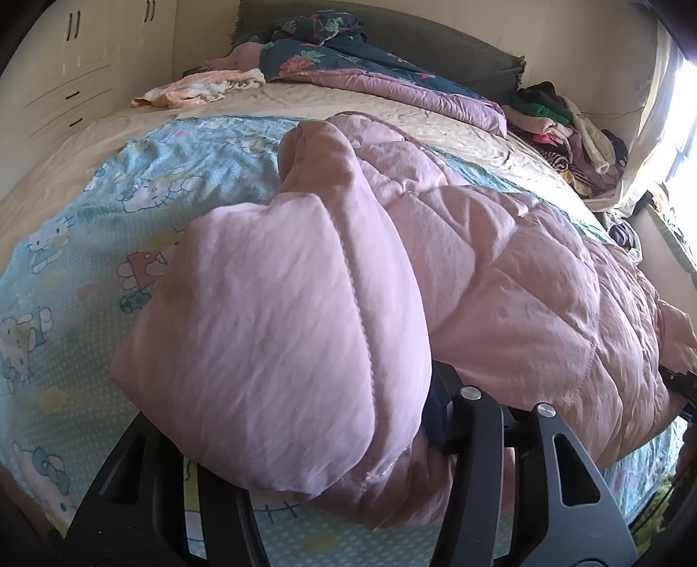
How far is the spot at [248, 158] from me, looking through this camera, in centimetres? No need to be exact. Looks like 35 centimetres.
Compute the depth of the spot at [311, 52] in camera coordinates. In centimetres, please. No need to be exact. Close to 89 centimetres.
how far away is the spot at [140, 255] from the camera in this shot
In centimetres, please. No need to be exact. 20 centimetres, roughly.
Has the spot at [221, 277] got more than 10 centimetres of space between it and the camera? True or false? False.
